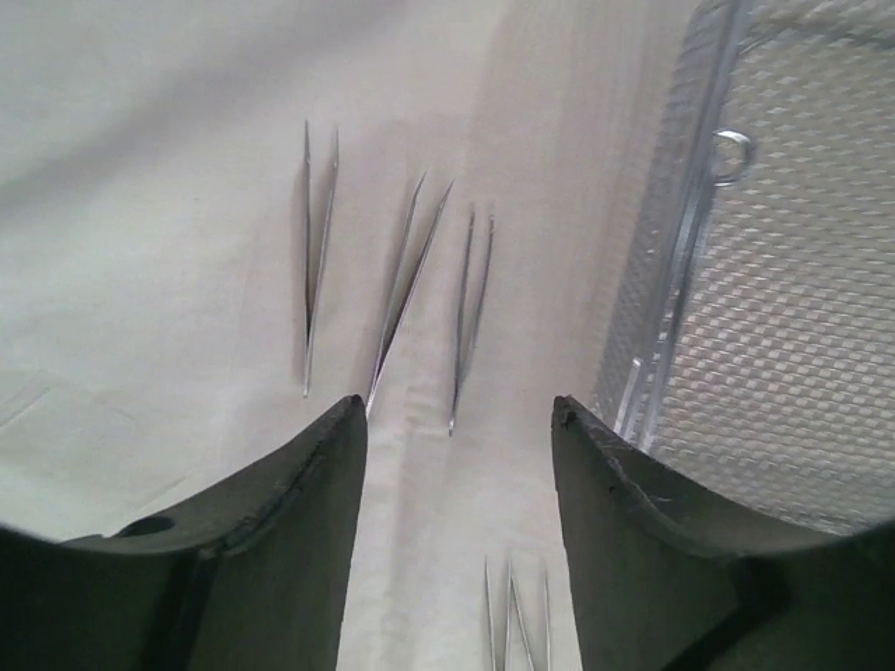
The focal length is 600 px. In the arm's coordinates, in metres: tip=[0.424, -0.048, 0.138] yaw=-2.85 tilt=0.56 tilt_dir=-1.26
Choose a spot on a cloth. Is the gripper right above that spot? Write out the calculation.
Cloth: pixel (88, 318)
Where the gripper would land: (464, 294)
Error right in the picture ≈ -0.168 m
Error up in the picture ≈ -0.010 m
Picture right, in the arm's axes = (cos(yaw), sin(yaw)) = (cos(-2.85), sin(-2.85)) = (-0.958, -0.287)
Picture up, in the arm's axes = (-sin(yaw), cos(yaw)) = (0.287, -0.958)
Move = error right × picture right + error up × picture up = -0.168 × (-0.958, -0.287) + (-0.010) × (0.287, -0.958) = (0.158, 0.058) m
New position = tip + move = (0.424, -0.048) + (0.158, 0.058) = (0.582, 0.010) m
Length of the move = √(0.158² + 0.058²) = 0.168 m
Lined up (within 0.02 m)? 0.168 ≥ 0.02, so no
